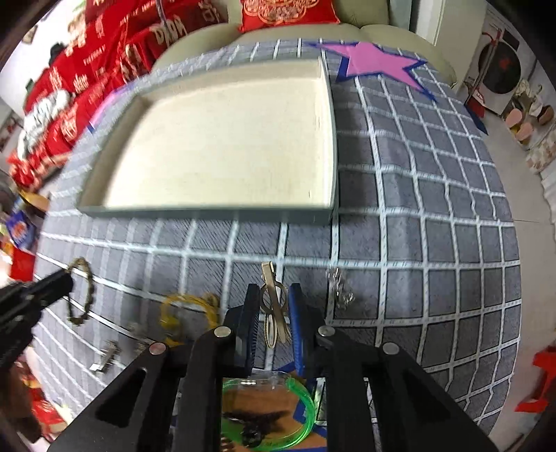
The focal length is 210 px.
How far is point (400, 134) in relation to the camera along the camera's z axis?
0.180m

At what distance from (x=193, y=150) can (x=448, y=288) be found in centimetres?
28.4

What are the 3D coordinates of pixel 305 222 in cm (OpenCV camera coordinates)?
(2.5, -1.1, 15.8)

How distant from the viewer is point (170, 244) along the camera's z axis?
0.181 meters

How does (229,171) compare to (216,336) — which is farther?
(229,171)

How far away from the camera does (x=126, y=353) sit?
157mm

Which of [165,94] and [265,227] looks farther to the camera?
[165,94]

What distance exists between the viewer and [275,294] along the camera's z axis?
0.120 meters

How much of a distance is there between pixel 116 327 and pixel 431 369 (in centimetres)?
30.1

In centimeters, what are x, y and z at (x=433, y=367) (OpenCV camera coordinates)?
(13.5, 10.8, 11.5)

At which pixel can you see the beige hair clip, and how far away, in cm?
(274, 306), 11.8 cm

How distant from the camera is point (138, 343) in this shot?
159mm

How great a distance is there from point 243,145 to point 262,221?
0.288 ft

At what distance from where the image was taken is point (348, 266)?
6.01 inches

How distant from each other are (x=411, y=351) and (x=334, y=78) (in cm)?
31.7

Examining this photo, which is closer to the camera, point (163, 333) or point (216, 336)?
point (216, 336)

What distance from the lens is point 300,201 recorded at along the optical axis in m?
0.172

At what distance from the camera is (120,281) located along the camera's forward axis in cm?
18.1
